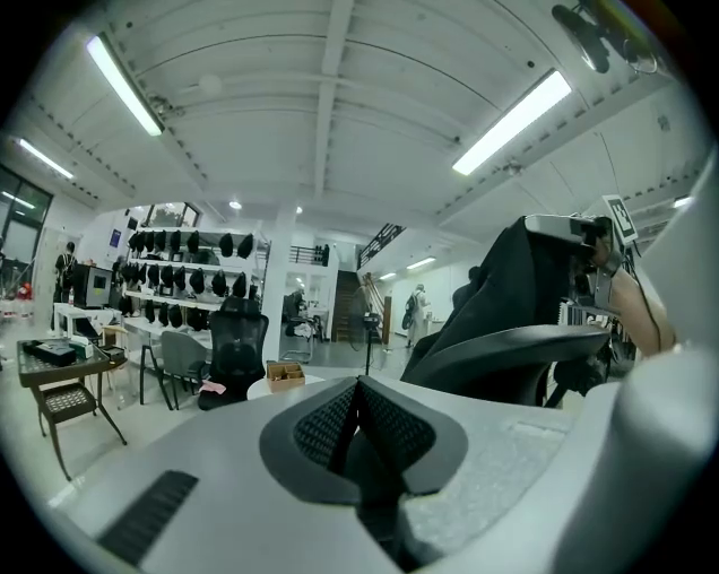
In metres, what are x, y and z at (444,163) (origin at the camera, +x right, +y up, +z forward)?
(1.007, 1.468, 1.641)

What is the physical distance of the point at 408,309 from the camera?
4178 millimetres

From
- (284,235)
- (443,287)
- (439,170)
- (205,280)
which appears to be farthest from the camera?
(443,287)

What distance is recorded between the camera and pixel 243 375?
118.6 cm

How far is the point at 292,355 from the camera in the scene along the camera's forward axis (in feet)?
8.795

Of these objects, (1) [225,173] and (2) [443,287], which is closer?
(1) [225,173]

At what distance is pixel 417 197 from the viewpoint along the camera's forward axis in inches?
93.67

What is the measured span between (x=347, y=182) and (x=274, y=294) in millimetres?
1872

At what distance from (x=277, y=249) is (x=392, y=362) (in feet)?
8.861

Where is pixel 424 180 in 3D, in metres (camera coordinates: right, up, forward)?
(0.869, 1.435, 1.995)

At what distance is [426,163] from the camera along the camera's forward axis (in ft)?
5.582

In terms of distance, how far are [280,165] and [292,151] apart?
0.321m

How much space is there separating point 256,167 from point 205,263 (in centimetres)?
146.2

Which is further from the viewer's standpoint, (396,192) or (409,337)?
(409,337)

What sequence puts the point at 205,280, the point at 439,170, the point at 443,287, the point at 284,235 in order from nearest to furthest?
the point at 205,280 < the point at 439,170 < the point at 284,235 < the point at 443,287

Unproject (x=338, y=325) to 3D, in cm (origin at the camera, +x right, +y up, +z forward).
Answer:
(-53.4, -99.8, 426.7)

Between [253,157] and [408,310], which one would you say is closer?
[253,157]

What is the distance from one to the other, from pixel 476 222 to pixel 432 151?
1829 mm

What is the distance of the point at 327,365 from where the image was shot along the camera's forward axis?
2.485 meters

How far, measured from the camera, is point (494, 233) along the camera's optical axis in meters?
2.781

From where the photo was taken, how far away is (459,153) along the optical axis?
1.439 m

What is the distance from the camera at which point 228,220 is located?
573.0 centimetres

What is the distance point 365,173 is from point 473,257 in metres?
2.794
